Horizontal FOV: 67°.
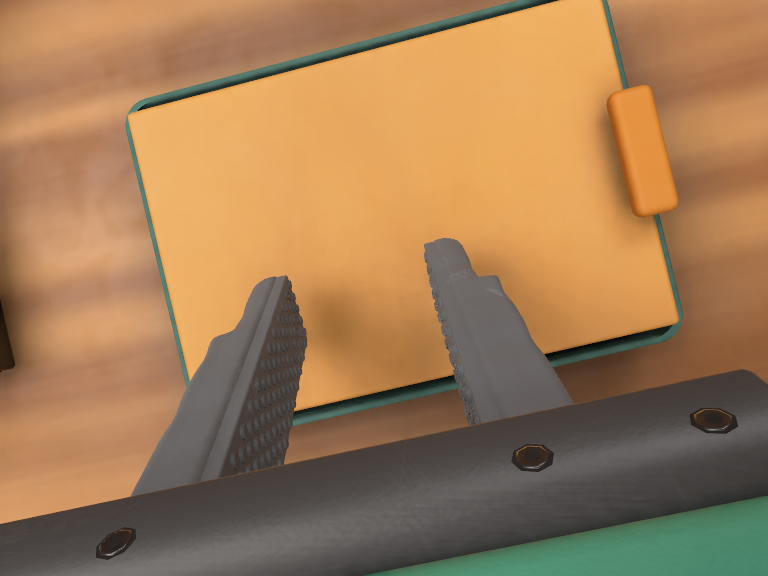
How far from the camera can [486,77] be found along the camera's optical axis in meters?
0.20

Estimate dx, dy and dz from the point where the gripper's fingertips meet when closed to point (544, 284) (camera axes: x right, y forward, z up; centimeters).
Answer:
(6.2, 1.4, 0.3)

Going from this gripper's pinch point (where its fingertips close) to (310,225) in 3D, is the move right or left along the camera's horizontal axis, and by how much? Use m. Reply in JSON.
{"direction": "left", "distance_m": 0.019}

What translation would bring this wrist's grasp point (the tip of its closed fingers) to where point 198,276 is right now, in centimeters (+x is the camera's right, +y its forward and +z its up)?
(-6.0, 2.1, 0.6)

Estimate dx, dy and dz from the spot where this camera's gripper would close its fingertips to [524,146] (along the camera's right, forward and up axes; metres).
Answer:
(0.055, 0.015, 0.050)

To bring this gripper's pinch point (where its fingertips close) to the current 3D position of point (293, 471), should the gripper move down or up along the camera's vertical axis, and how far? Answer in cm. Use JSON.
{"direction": "down", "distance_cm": 2.2}

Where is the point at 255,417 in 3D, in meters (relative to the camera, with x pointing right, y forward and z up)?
(-0.027, 0.120, -0.027)

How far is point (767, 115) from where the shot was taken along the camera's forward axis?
0.23 m

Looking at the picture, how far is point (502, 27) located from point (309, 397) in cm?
14.5

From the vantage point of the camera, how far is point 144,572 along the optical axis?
0.06m

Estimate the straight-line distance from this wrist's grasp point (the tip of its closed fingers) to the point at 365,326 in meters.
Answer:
0.02

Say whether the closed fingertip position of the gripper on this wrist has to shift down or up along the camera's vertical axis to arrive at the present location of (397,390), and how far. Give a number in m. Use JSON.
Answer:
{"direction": "down", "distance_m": 0.037}

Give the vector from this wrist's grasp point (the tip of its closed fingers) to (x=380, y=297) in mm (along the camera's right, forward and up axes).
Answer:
(5, 18, -2)

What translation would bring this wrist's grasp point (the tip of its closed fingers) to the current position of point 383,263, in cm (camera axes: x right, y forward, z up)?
(0.6, 1.7, 1.0)

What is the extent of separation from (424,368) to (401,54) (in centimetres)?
11.0

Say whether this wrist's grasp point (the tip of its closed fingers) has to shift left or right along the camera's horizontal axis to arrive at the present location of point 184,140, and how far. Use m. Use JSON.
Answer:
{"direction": "left", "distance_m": 0.065}

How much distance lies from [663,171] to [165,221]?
0.556 feet

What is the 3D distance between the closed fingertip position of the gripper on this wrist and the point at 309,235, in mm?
34

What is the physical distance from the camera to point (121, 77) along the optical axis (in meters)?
0.25

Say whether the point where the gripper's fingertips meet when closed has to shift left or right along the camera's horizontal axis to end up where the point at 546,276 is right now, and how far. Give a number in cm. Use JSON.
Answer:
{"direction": "right", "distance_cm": 6.2}
